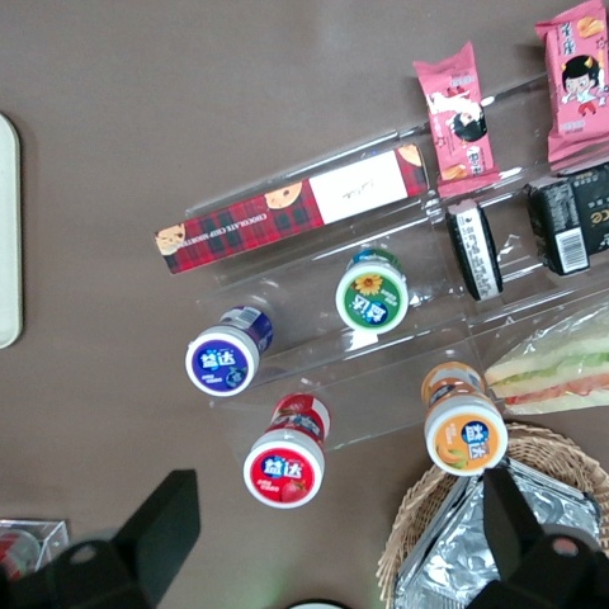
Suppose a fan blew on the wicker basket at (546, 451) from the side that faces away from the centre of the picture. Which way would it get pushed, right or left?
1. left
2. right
1
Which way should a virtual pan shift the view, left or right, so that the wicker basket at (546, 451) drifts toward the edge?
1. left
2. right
1
